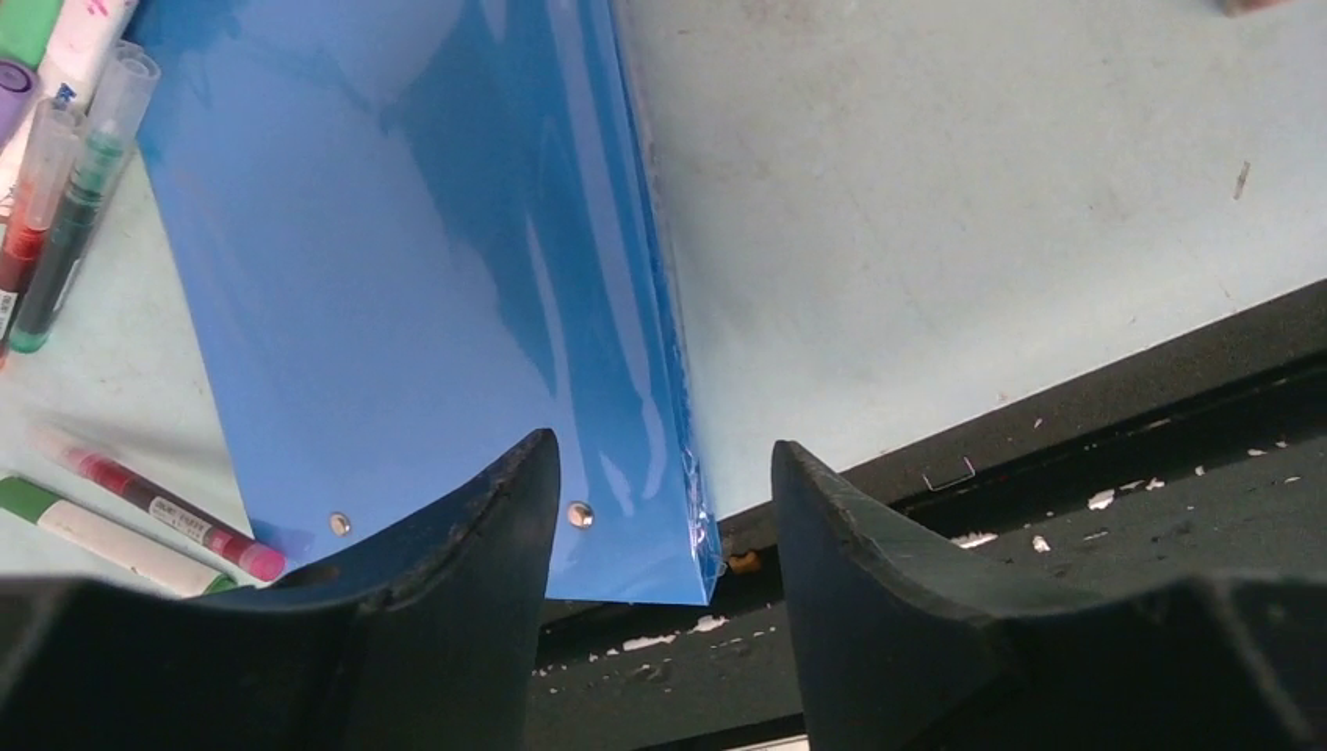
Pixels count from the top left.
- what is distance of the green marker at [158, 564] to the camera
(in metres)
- approx. 0.271 m
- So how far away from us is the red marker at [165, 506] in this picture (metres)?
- approx. 0.237 m
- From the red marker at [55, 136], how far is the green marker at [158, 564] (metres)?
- approx. 0.166 m
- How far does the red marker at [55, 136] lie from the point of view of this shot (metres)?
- approx. 0.202 m
